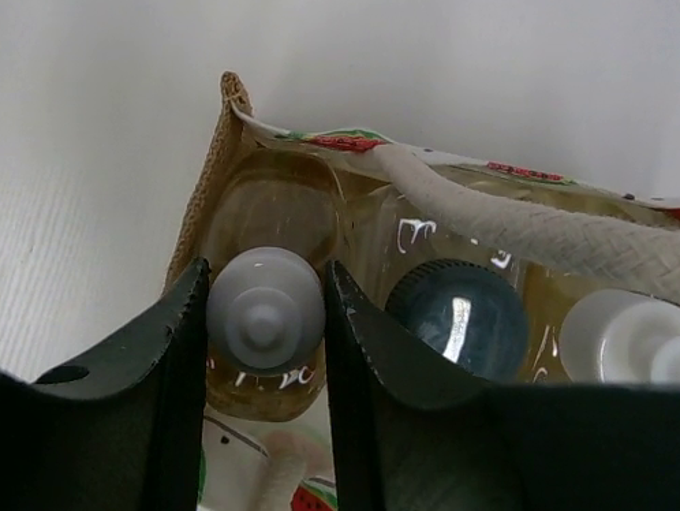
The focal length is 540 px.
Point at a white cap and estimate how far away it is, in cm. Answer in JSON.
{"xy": [265, 308], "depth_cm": 11.9}
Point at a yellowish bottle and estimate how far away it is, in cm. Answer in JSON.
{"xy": [280, 201], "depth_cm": 16.3}
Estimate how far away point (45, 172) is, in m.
0.32
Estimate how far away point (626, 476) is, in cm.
3.1
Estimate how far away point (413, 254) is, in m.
0.15
